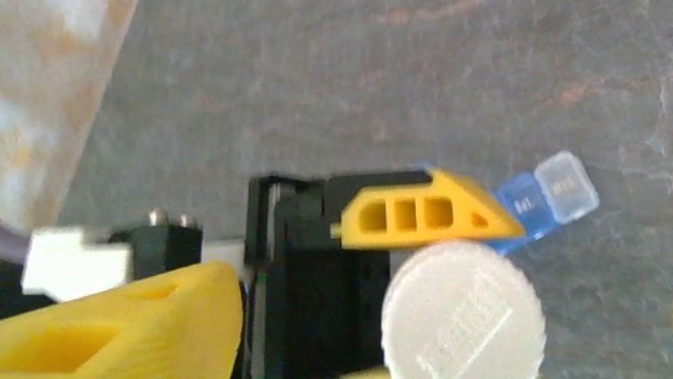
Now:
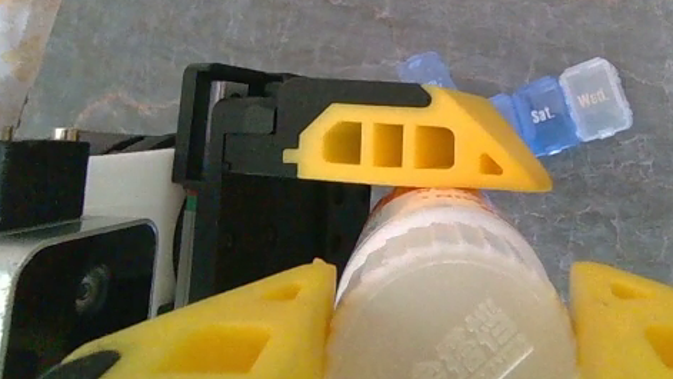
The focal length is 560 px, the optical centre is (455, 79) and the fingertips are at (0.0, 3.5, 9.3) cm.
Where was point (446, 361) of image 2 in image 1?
[459, 323]
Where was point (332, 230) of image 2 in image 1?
[363, 298]
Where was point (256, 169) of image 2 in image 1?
[312, 243]
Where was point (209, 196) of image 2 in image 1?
[276, 271]
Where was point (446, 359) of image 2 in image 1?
[458, 322]
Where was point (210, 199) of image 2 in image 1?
[277, 274]
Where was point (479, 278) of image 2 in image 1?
[473, 269]
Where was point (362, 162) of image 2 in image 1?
[388, 230]
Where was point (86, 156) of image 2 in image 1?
[201, 240]
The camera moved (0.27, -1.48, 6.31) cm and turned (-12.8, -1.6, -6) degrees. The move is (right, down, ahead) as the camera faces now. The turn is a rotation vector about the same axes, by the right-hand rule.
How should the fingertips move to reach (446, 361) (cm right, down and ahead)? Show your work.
Same point in image 1: (459, 323)
Lens distortion: small
With the camera's turn undone = (459, 323) rotated by (12.8, 1.6, 6) degrees = (456, 185)
Parallax in y = 185 - 361 = -176 px
Pixels from centre = 185 - 79 = 106 px
Depth = (focal length * move down - pixels from centre * move ahead) / parallax = (560 * (-1.48) - 106 * 6.31) / (-176) = (-828.8 - 668.86) / (-176) = -1497.66 / (-176) = 8.5 cm
Right of the camera = (x - centre x) * depth / focal length = (446 - 455) * 8.5 / 560 = -0.1 cm
Down from the camera = (y - centre y) * depth / focal length = (361 - 79) * 8.5 / 560 = 4.3 cm
From the fingertips = (right, down, depth) - fingertips = (-0.1, 4.3, 8.5) - (0.0, 3.5, 9.3) = (-0.1, 0.8, -0.8) cm
Between the fingers? yes
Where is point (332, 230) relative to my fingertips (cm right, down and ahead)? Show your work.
Same point in image 1: (363, 298)
Lens distortion: small
With the camera's turn undone = (363, 298) rotated by (12.8, 1.6, 6) degrees = (369, 154)
Parallax in y = 154 - 230 = -76 px
Pixels from centre = 154 - 79 = 75 px
Depth = (focal length * move down - pixels from centre * move ahead) / parallax = (560 * (-1.48) - 75 * 6.31) / (-76) = (-828.8 - 473.25) / (-76) = -1302.05 / (-76) = 17.1 cm
Right of the camera = (x - centre x) * depth / focal length = (332 - 455) * 17.1 / 560 = -3.8 cm
Down from the camera = (y - centre y) * depth / focal length = (230 - 79) * 17.1 / 560 = 4.6 cm
From the fingertips = (right, down, depth) - fingertips = (-3.8, 4.6, 17.1) - (0.0, 3.5, 9.3) = (-3.8, 1.1, 7.8) cm
Between the fingers? no
